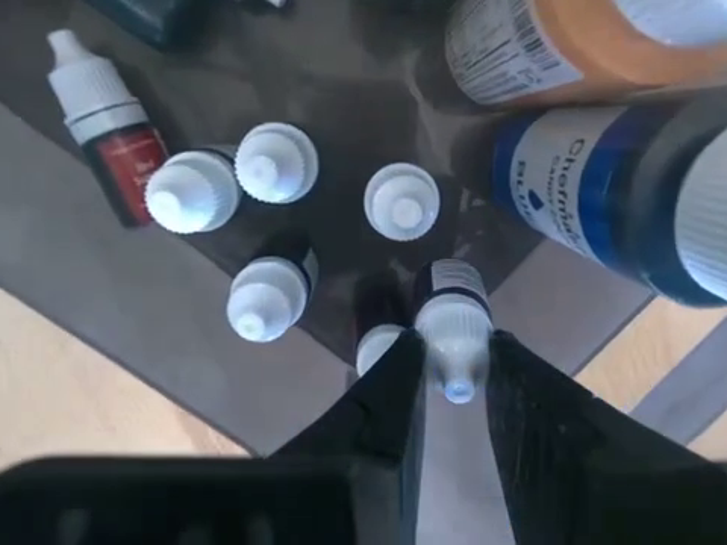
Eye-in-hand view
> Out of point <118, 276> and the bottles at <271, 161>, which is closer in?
Going with the bottles at <271, 161>.
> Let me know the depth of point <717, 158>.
The camera is 2.4 inches from point <717, 158>.
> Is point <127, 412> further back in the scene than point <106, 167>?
yes
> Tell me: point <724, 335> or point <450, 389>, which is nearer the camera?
Closer: point <450, 389>
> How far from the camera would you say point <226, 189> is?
Maybe 4.3 inches.
